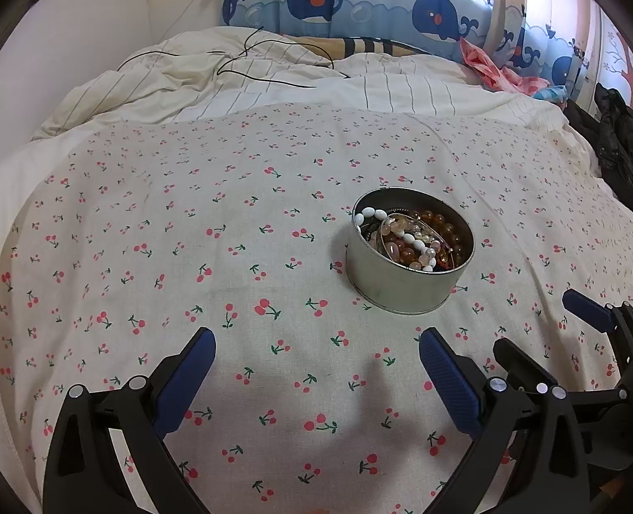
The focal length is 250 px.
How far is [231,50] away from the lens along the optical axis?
1.812 feet

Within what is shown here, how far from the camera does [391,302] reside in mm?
171

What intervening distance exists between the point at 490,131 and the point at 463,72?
527mm

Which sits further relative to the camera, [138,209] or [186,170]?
[186,170]

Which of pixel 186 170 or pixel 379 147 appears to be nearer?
pixel 186 170

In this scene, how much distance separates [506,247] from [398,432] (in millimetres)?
200

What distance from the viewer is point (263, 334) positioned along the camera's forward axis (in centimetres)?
16.0

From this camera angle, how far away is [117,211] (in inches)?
9.32

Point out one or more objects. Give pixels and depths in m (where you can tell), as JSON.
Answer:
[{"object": "rumpled striped duvet", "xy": [290, 100], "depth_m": 0.438}, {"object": "cherry-print cloth", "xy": [152, 237], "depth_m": 0.208}, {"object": "thin black cable", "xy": [255, 77]}, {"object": "round silver tin", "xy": [404, 289], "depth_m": 0.158}]

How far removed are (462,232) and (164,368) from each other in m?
0.21

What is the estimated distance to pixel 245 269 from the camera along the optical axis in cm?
19.0

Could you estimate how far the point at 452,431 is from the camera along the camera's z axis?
0.386 feet

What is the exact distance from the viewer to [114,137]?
0.30 meters

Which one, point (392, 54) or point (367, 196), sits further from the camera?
point (392, 54)

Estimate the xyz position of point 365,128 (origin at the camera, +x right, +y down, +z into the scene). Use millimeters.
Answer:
(77, -203, 360)

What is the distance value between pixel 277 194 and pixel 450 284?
0.17 meters

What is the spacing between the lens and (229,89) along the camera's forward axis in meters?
0.53

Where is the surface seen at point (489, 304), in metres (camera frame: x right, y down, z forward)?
(0.142, 0.038, 0.171)
